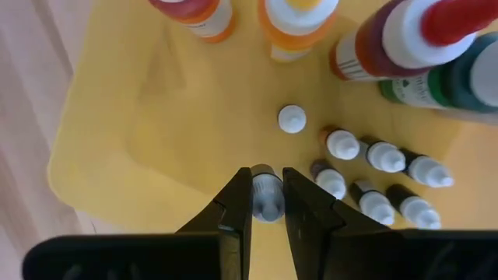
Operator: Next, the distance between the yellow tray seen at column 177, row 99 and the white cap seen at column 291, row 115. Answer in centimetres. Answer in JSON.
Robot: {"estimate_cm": 9.4}
